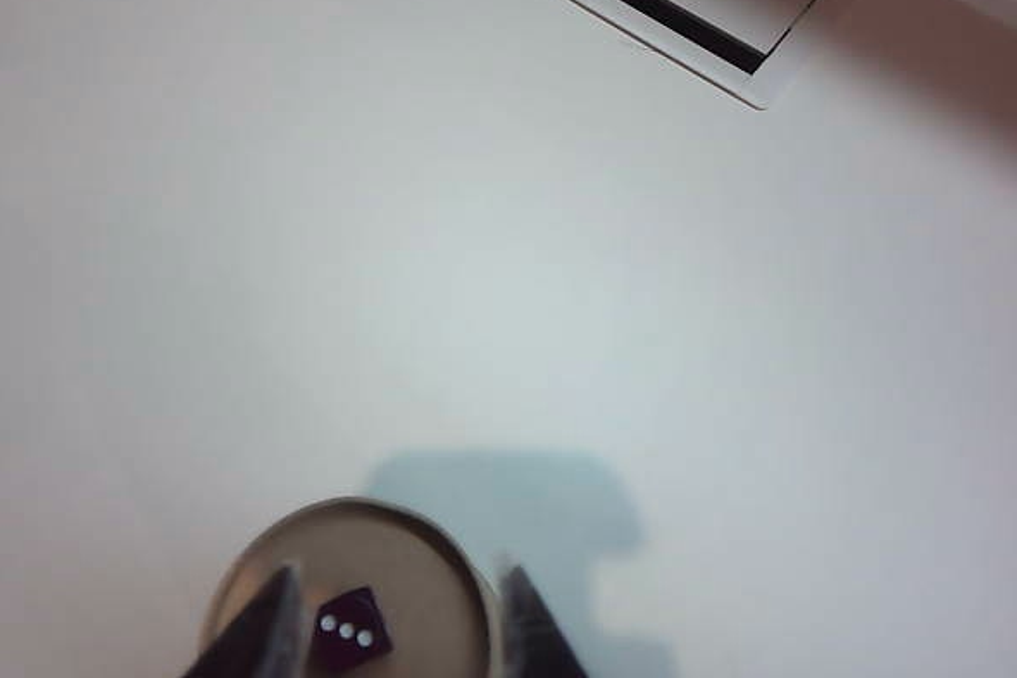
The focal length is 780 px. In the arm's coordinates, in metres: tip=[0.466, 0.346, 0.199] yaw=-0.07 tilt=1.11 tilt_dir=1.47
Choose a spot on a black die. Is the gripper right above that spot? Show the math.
Black die: pixel (352, 590)
Going straight down, the gripper lands at: (409, 632)
Offset right in the image ≈ -0.010 m
Offset up in the image ≈ 0.006 m
Image right, in the arm's axes = (cos(yaw), sin(yaw)) = (cos(-0.07), sin(-0.07)) = (0.998, -0.070)
Image up, in the arm's axes = (-sin(yaw), cos(yaw)) = (0.070, 0.998)
Move = offset right · image right + offset up · image up = -0.010 · (0.998, -0.070) + 0.006 · (0.070, 0.998) = (-0.010, 0.007) m
Target = tip + move = (0.466, 0.346) + (-0.010, 0.007) = (0.456, 0.353) m
Length of the move = √((-0.010)² + 0.007²) = 0.012 m
Lined up (within 0.02 m)? 0.012 < 0.02, so yes
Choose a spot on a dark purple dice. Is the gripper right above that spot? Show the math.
Dark purple dice: pixel (349, 630)
Going straight down, the gripper lands at: (409, 632)
Offset right in the image ≈ -0.010 m
Offset up in the image ≈ -0.001 m
Image right, in the arm's axes = (cos(yaw), sin(yaw)) = (cos(-0.07), sin(-0.07)) = (0.998, -0.070)
Image up, in the arm's axes = (-sin(yaw), cos(yaw)) = (0.070, 0.998)
Move = offset right · image right + offset up · image up = -0.010 · (0.998, -0.070) + (-0.001) · (0.070, 0.998) = (-0.010, 0.000) m
Target = tip + move = (0.466, 0.346) + (-0.010, 0.000) = (0.456, 0.346) m
Length of the move = √((-0.010)² + 0.000²) = 0.010 m
Lined up (within 0.02 m)? 0.010 < 0.02, so yes
